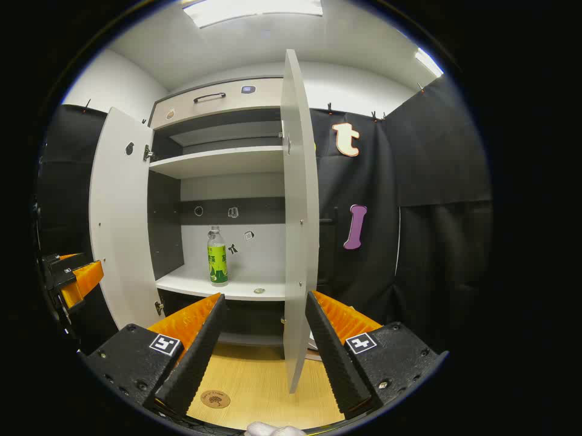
Operator: Camera-to-pixel (186, 203) range (cm)?
Robot: 66.4 cm
Operator: How far back from the lens is pixel (137, 219) (cm)?
Robot: 40.4 cm
Operator: Estimate how far from the lens pixel (239, 217) is. Report lengths in cm.
Robot: 67.2 cm
Operator: delta depth pixel (321, 164) vs pixel (185, 146) (cm)?
Robot: 32.5 cm
